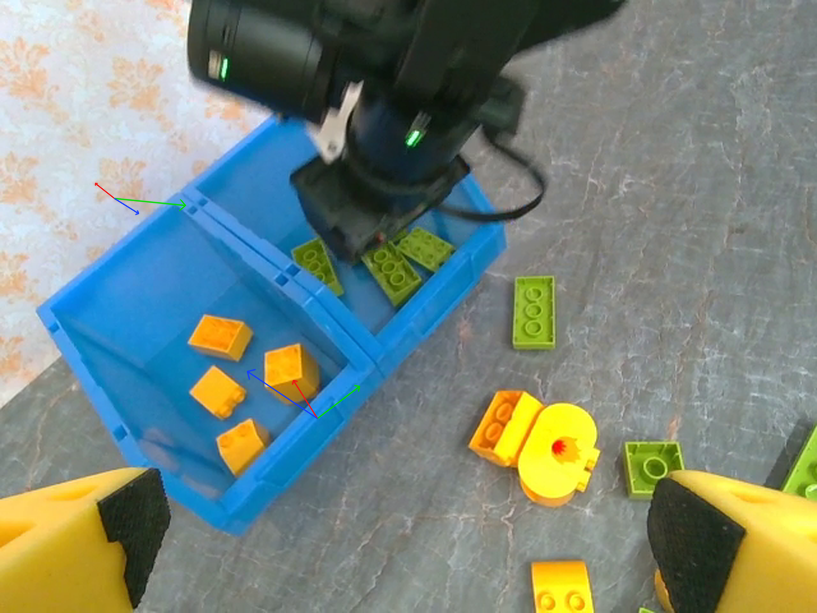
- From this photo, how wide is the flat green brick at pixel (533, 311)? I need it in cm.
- about 3.2 cm
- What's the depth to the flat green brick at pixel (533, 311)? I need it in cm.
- about 40.7 cm
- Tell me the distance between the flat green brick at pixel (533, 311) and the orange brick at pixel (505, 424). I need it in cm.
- about 10.4 cm
